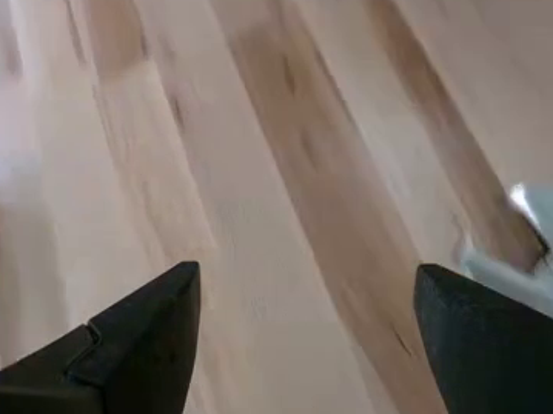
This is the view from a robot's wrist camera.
Q: Tell which is farther away: the point at (449, 111) or the point at (17, 237). Return JSON.
A: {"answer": "point at (17, 237)"}
Q: What is the distance between the camera and the point at (176, 165) in inches? Return JSON.
A: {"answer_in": 11}
Q: What's the straight distance from the point at (11, 339) over to the point at (176, 165) in inches? Return JSON.
A: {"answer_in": 5}
Q: How far away does the point at (22, 287) sit from the point where this was shot in inches? Return JSON.
A: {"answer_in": 11}
